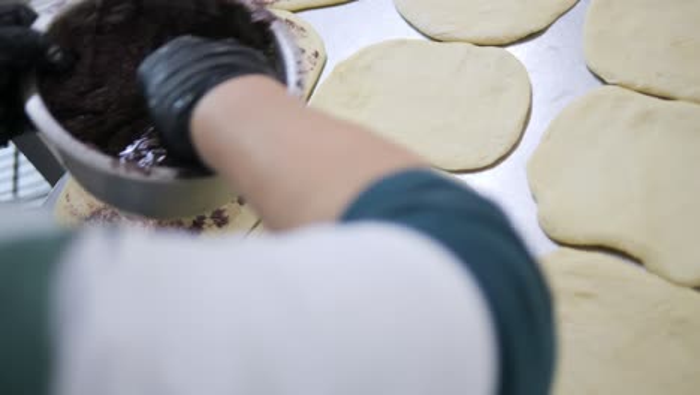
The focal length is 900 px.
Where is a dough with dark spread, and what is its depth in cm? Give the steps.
Pixel: (106, 214)
Edge pixels: (56, 207), (256, 223)
Apparent size = √((256 - 56)² + (223 - 207)²) = 201 px
Actual size ≈ 22.9 cm
Depth = focal length × actual size / apparent size = 900 × 22.9 / 201 = 102.5 cm
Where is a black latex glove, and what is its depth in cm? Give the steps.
Pixel: (192, 83)
Edge pixels: (154, 123), (234, 41)
Apparent size = √((234 - 154)² + (123 - 41)²) = 115 px
Actual size ≈ 8.9 cm
Depth = focal length × actual size / apparent size = 900 × 8.9 / 115 = 69.7 cm
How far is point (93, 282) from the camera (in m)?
0.526
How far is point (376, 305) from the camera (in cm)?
53.2
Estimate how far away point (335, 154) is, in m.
0.598
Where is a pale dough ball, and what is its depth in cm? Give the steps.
Pixel: (434, 99)
Edge pixels: (323, 83), (527, 114)
Apparent size = √((527 - 323)² + (114 - 83)²) = 206 px
Actual size ≈ 25.2 cm
Depth = focal length × actual size / apparent size = 900 × 25.2 / 206 = 110.1 cm
